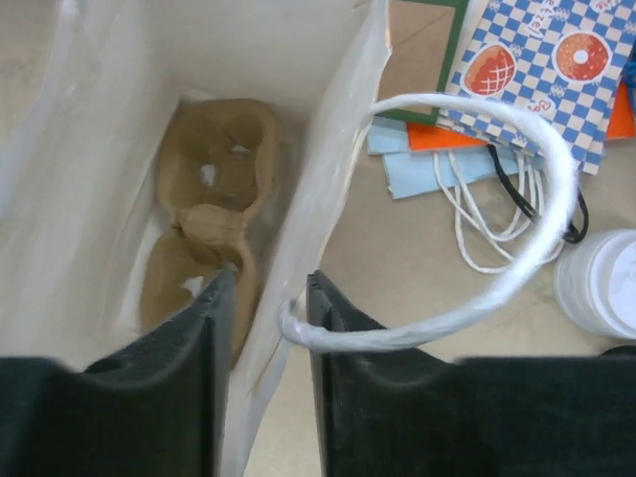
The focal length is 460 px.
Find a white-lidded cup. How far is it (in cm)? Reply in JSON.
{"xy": [626, 289], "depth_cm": 36.0}
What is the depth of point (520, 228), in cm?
40.1
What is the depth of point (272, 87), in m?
0.34
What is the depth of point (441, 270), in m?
0.42
